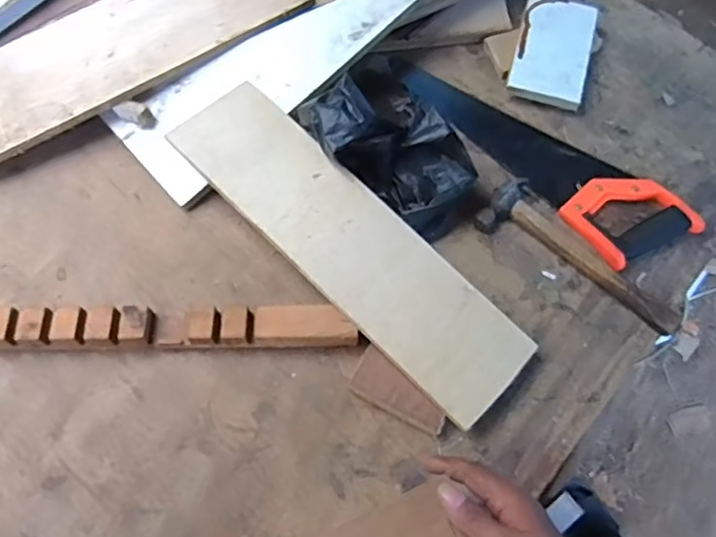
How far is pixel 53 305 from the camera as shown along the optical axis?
0.673m

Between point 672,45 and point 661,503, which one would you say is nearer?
point 672,45

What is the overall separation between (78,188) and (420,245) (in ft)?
1.378

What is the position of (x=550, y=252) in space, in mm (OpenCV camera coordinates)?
(227, -18, 704)

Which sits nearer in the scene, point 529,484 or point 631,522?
point 529,484

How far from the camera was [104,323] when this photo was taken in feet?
2.120

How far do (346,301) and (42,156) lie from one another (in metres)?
0.428

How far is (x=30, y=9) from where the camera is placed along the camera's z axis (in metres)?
0.825

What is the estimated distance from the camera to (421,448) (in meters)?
0.630

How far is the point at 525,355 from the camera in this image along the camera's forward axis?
63.6cm

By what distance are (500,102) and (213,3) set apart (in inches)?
15.52

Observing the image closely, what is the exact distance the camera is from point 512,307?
68.8cm

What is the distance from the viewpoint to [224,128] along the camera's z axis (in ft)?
2.282

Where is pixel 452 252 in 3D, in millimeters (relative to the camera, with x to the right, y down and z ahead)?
(112, -19, 716)

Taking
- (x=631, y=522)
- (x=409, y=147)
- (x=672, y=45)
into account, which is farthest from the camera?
(x=631, y=522)

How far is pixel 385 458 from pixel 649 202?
1.438ft

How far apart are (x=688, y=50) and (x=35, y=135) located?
33.47 inches

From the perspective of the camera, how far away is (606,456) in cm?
139.7

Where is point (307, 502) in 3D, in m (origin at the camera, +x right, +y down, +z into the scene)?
(-0.050, 0.234, 0.608)

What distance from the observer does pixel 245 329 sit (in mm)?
642

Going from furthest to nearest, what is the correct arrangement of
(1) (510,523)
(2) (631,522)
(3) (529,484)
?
1. (2) (631,522)
2. (3) (529,484)
3. (1) (510,523)

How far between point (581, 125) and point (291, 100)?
37.4 cm

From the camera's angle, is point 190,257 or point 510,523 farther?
point 190,257
